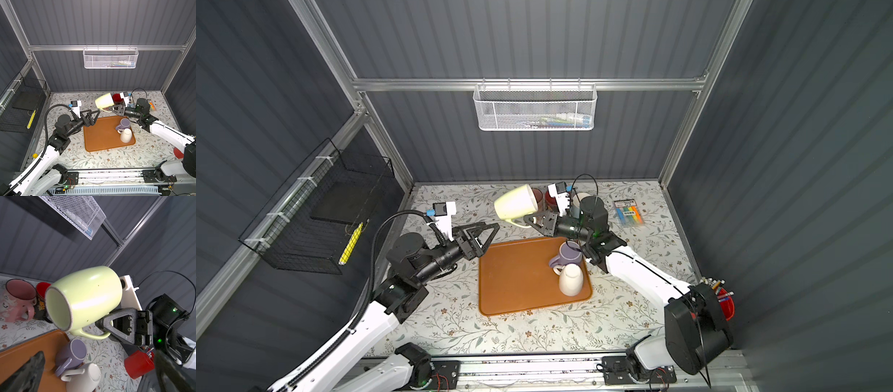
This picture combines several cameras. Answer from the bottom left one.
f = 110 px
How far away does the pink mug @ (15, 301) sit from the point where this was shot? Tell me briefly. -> Roughly 13 inches.
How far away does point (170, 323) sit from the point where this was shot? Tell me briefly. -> Roughly 10 inches.
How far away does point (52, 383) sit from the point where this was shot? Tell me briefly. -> Roughly 13 inches.
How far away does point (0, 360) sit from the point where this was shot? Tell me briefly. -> Roughly 12 inches.
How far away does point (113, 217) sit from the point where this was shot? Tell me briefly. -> Roughly 25 inches.
